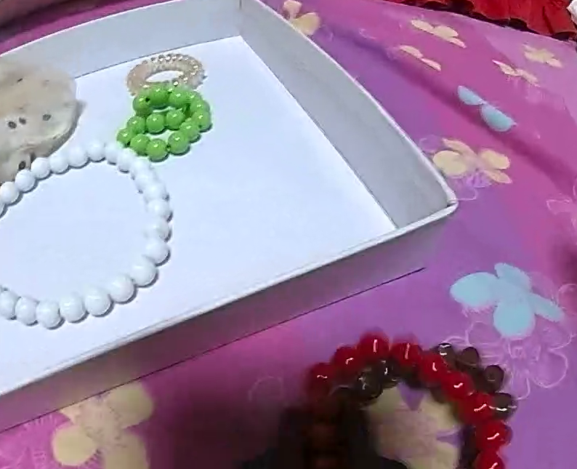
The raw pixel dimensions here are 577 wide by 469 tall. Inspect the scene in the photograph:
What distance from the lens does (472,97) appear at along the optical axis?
8.53 inches

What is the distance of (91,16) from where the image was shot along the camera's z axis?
0.31 m

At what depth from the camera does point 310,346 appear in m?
0.14

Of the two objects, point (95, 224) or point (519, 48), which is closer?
point (95, 224)

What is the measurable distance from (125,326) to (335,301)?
0.07 metres

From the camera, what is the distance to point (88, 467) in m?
0.11

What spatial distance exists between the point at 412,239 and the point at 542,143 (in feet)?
0.45

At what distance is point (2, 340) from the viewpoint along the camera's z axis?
13.2 centimetres

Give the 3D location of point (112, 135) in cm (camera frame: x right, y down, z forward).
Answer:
(-8.4, -5.0, 20.2)

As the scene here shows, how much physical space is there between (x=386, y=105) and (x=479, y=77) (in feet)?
0.29

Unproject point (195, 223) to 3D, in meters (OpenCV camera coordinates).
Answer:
(-0.035, -0.005, 0.168)

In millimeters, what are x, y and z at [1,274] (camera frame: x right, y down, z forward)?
(-112, 10, 149)

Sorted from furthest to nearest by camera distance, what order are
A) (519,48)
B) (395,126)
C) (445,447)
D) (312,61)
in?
(519,48)
(312,61)
(395,126)
(445,447)

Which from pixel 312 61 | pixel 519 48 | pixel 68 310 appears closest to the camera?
pixel 68 310

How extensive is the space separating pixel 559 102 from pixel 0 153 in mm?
319

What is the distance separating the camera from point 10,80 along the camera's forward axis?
18.5 cm

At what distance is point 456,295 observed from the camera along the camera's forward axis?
151 mm

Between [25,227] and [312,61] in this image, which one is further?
[312,61]

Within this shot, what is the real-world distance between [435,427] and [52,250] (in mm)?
151

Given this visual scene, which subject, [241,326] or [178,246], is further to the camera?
[178,246]

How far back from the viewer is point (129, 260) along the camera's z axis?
15.6cm

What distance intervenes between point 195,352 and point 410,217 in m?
0.09

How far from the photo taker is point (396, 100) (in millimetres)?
227
